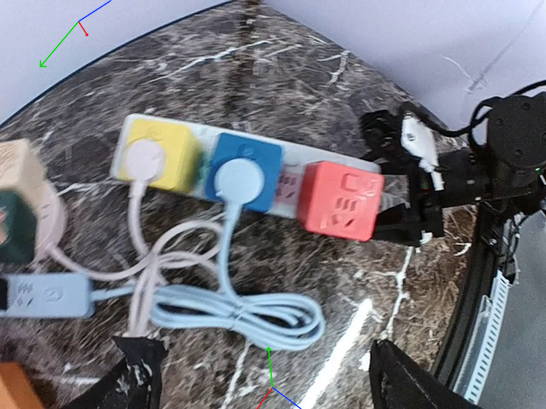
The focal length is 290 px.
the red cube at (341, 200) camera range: 9.2in
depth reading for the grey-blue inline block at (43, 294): 8.9in
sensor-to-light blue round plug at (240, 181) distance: 9.0in
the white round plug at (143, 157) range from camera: 9.0in
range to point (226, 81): 17.5in
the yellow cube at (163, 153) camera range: 9.2in
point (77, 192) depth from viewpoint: 12.1in
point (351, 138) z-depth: 17.8in
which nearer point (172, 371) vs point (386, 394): point (386, 394)
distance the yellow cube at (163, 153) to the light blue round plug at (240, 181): 2.8in
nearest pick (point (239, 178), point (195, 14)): point (239, 178)
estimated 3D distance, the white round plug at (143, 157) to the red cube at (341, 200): 6.6in
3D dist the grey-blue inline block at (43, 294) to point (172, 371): 6.0in
